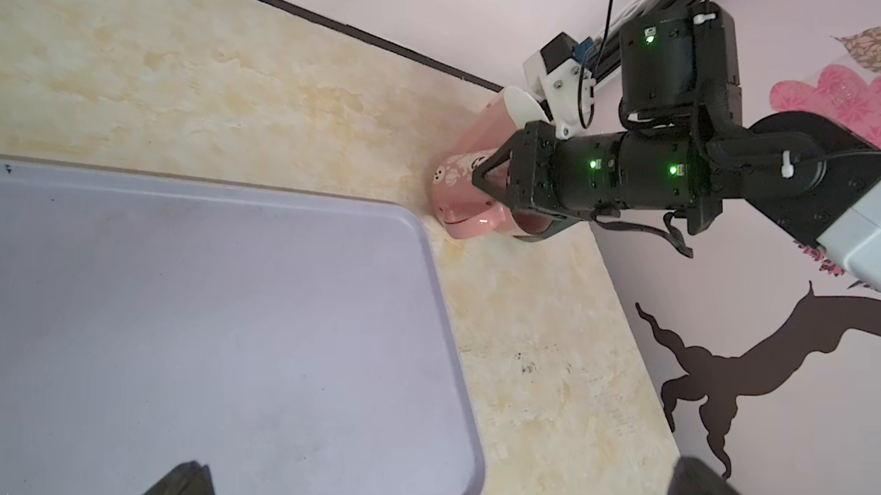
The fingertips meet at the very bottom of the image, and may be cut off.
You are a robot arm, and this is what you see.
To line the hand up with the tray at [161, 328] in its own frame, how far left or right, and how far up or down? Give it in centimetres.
Left: 18cm, down: 12cm.
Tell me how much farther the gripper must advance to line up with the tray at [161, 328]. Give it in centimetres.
19cm.
